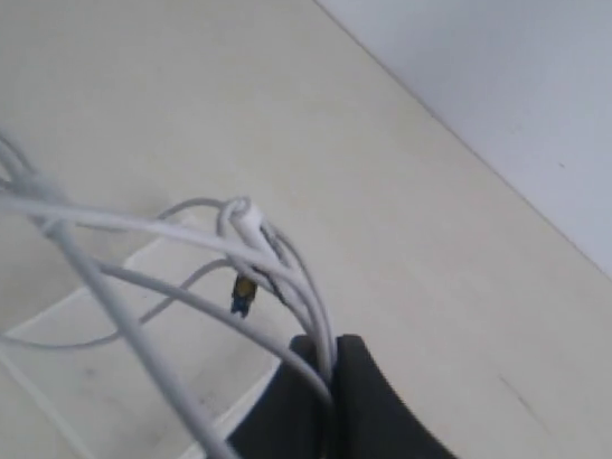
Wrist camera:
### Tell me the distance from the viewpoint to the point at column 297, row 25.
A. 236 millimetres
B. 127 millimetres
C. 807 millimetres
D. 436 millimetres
D.

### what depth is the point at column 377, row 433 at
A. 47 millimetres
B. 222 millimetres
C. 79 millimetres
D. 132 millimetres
C.

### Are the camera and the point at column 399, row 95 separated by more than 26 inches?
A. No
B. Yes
A.

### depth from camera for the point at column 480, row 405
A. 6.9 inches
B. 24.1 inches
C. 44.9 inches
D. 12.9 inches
D.

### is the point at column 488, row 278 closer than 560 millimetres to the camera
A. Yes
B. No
A.

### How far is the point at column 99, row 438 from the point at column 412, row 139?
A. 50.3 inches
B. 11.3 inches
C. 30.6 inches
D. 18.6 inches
B.

